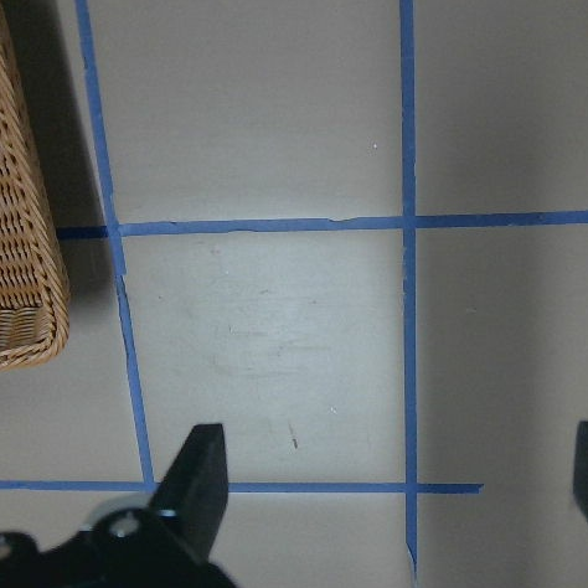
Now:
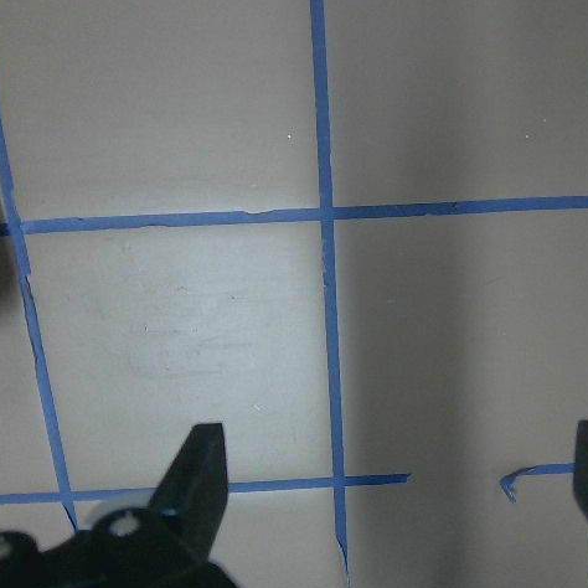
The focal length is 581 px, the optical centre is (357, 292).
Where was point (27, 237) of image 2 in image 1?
[124, 239]
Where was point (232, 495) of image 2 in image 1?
[305, 495]
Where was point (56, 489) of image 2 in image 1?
[141, 479]
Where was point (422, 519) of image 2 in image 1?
[493, 530]
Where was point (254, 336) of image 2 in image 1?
[333, 341]
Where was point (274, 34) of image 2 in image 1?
[364, 45]
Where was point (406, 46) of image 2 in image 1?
[495, 56]
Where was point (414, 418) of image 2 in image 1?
[489, 429]
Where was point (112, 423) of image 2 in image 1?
[194, 419]
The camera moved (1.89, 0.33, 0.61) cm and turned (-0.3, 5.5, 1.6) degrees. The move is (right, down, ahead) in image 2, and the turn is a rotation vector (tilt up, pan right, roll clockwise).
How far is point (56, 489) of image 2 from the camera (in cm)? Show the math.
In image 1: (141, 479)
Lens distortion: small
With the camera's turn undone = (141, 479) rotated by (0.3, -5.5, -1.6) degrees = (81, 490)
Disparity in x = 81 - 56 = 25 px
Pixels from centre = 81 - 357 = -276 px
Depth = (focal length * move right - pixels from centre * move ahead) / disparity = (581 * 1.89 - (-276) * 0.61) / 25 = (1098.09 - (-168.36)) / 25 = 1266.45 / 25 = 50.7 cm
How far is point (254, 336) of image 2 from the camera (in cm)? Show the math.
In image 1: (333, 341)
Lens distortion: small
With the camera's turn undone = (333, 341) rotated by (0.3, -5.5, -1.6) degrees = (278, 340)
Disparity in x = 278 - 254 = 24 px
Pixels from centre = 278 - 357 = -79 px
Depth = (focal length * move right - pixels from centre * move ahead) / disparity = (581 * 1.89 - (-79) * 0.61) / 24 = (1098.09 - (-48.19)) / 24 = 1146.28 / 24 = 47.8 cm
